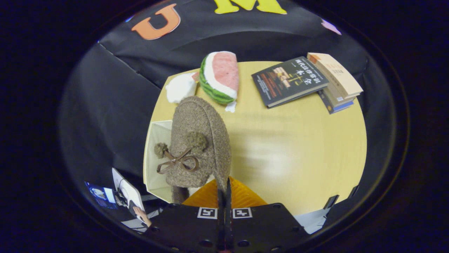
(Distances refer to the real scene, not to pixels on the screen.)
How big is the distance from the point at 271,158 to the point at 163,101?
25.49 inches

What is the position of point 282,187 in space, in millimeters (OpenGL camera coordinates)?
(184, -223, -295)

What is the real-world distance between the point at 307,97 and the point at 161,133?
0.58m

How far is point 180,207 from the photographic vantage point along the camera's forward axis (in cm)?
6.0

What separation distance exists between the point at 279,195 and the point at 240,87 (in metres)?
0.50

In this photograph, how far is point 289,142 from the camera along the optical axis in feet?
1.12

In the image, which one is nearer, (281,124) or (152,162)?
(152,162)

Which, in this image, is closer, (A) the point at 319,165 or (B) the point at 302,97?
(A) the point at 319,165

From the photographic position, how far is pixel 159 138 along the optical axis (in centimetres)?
34.2

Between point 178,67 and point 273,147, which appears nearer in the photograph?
point 273,147

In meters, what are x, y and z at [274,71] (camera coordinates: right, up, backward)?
(0.180, 0.252, -0.361)

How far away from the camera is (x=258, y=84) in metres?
0.39

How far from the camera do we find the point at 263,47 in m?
0.45

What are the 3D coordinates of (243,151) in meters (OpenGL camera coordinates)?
(0.055, -0.086, -0.376)

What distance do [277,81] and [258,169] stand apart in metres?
0.36

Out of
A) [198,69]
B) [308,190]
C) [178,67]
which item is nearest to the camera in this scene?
[308,190]

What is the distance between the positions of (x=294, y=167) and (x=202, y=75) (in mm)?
494

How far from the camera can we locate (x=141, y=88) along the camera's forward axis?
0.70 metres

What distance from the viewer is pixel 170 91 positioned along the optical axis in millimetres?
428

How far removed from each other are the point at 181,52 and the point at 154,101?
1.952 ft

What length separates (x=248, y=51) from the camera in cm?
49.8

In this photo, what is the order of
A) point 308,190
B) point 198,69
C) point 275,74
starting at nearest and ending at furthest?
point 308,190, point 275,74, point 198,69

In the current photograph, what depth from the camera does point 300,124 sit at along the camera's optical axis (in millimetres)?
345
